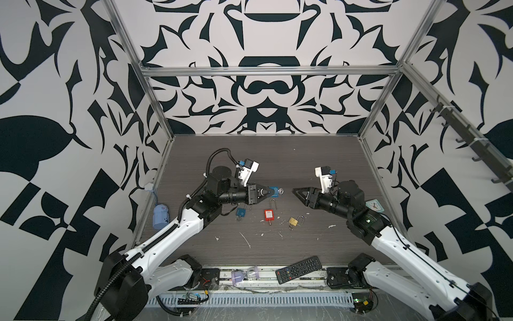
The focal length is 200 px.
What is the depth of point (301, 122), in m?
1.223
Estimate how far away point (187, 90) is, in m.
1.050
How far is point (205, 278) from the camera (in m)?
0.749
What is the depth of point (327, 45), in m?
0.892
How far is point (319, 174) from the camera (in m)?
0.686
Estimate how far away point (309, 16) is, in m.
0.796
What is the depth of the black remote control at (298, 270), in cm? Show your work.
True size ~ 18.2 cm
Edges: (276, 278), (321, 261)
Size in pixels = sqrt((321 - 276)**2 + (278 - 261)**2) = 48 px
Depth = focal length * true size / size in pixels = 200 * 18.2 / 48 = 75.8 cm
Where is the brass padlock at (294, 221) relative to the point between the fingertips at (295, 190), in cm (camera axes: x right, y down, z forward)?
2.3, 16.5, 15.9
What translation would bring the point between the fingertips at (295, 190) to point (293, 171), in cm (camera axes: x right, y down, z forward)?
-2.0, -7.5, -6.2
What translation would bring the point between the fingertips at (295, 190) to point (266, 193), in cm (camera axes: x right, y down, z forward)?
-10.8, 0.2, -4.7
